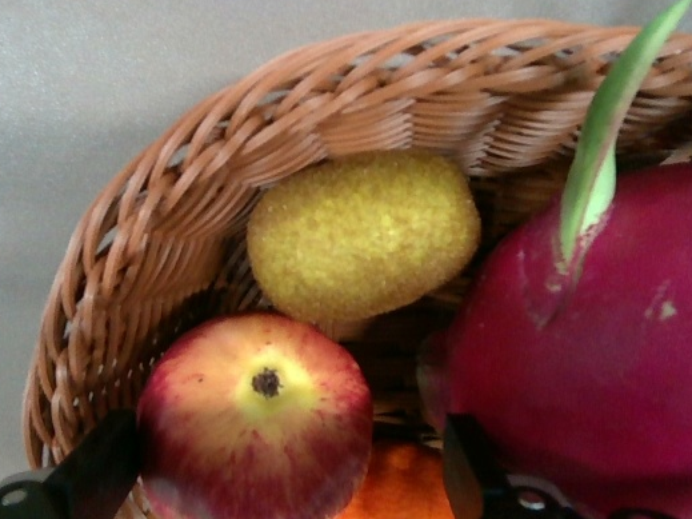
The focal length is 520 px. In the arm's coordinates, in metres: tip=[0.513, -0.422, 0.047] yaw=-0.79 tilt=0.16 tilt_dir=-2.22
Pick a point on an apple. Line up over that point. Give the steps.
Apple: at (256, 430)
Where the gripper would land: (293, 442)
Gap right in the image ≈ -0.008 m
Gap up in the image ≈ 0.022 m
Image right, in the arm's axes = (cos(yaw), sin(yaw)) = (cos(-0.79), sin(-0.79)) = (0.704, -0.710)
Image up, in the arm's axes = (-sin(yaw), cos(yaw)) = (0.710, 0.704)
Move = gap right * image right + gap up * image up = -0.008 * (0.704, -0.710) + 0.022 * (0.710, 0.704) = (0.010, 0.021) m
Goal = tip + move = (0.513, -0.422) + (0.010, 0.021) = (0.523, -0.401) m
Distance to move = sqrt(0.010^2 + 0.021^2) = 0.023 m
Lined up before the move (within 0.02 m)? 0.023 >= 0.02, so no
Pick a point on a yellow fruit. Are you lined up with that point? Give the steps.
Yellow fruit: at (360, 235)
Where the gripper would land: (293, 442)
Gap right in the image ≈ 0.020 m
Gap up in the image ≈ 0.072 m
Image right, in the arm's axes = (cos(yaw), sin(yaw)) = (cos(-0.79), sin(-0.79)) = (0.704, -0.710)
Image up, in the arm's axes = (-sin(yaw), cos(yaw)) = (0.710, 0.704)
Move = gap right * image right + gap up * image up = 0.020 * (0.704, -0.710) + 0.072 * (0.710, 0.704) = (0.065, 0.036) m
Goal = tip + move = (0.513, -0.422) + (0.065, 0.036) = (0.578, -0.386) m
Distance to move = sqrt(0.065^2 + 0.036^2) = 0.074 m
Lined up (within 0.02 m)? 0.074 >= 0.02, so no
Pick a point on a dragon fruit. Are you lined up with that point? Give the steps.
Dragon fruit: at (623, 348)
Where the gripper would land: (293, 442)
Gap right in the image ≈ 0.070 m
Gap up in the image ≈ 0.054 m
Image right, in the arm's axes = (cos(yaw), sin(yaw)) = (cos(-0.79), sin(-0.79)) = (0.704, -0.710)
Image up, in the arm's axes = (-sin(yaw), cos(yaw)) = (0.710, 0.704)
Move = gap right * image right + gap up * image up = 0.070 * (0.704, -0.710) + 0.054 * (0.710, 0.704) = (0.088, -0.012) m
Goal = tip + move = (0.513, -0.422) + (0.088, -0.012) = (0.601, -0.434) m
Distance to move = sqrt(0.088^2 + (-0.012)^2) = 0.089 m
Lined up (within 0.02 m)? 0.089 >= 0.02, so no
